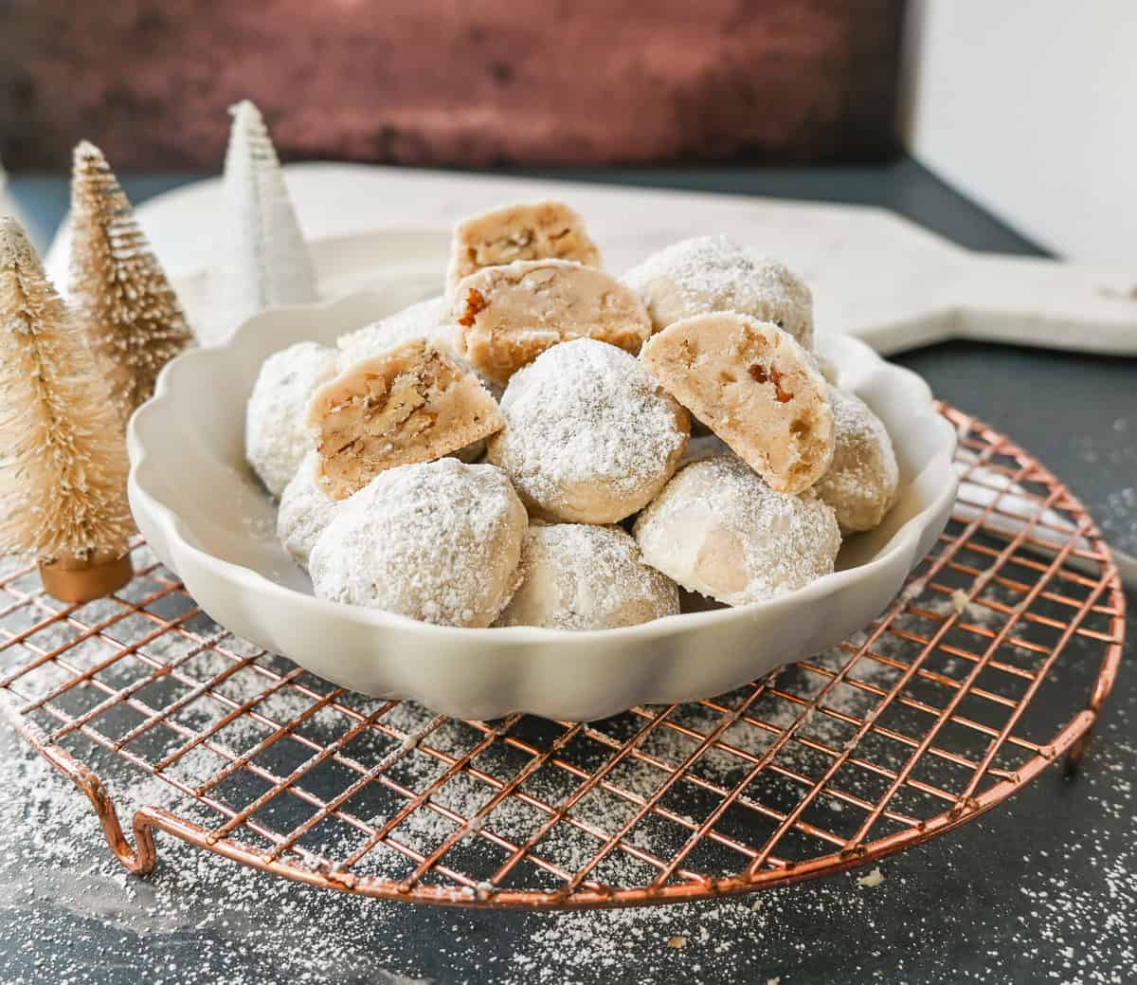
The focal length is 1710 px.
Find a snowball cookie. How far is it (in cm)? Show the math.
Position in the image: (426, 545)
Edges: (308, 561), (527, 527)
Apparent size = √((527 − 308)² + (561 − 527)²) = 222 px
True size ≈ 4.2 cm
Distance from the camera = focal length × true size / apparent size = 1710 × 4.2 / 222 = 32.4 cm
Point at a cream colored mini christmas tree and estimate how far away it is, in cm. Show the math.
Position in the image: (118, 284)
Edges: (84, 141), (148, 398)
Apparent size = √((148 − 84)² + (398 − 141)²) = 265 px
True size ≈ 6.6 cm
Distance from the camera = focal length × true size / apparent size = 1710 × 6.6 / 265 = 42.6 cm
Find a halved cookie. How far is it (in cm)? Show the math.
Position in the image: (541, 314)
Edges: (455, 320), (641, 305)
Apparent size = √((641 − 455)² + (320 − 305)²) = 187 px
True size ≈ 4.0 cm
Distance from the camera = focal length × true size / apparent size = 1710 × 4.0 / 187 = 36.6 cm
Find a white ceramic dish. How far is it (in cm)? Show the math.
Position in the image: (494, 661)
Edges: (135, 513), (892, 592)
Apparent size = √((892 − 135)² + (592 − 513)²) = 761 px
True size ≈ 14.6 cm
Distance from the camera = focal length × true size / apparent size = 1710 × 14.6 / 761 = 32.8 cm
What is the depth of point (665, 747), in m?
0.36
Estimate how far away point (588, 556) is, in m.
0.34
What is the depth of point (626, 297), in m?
0.37
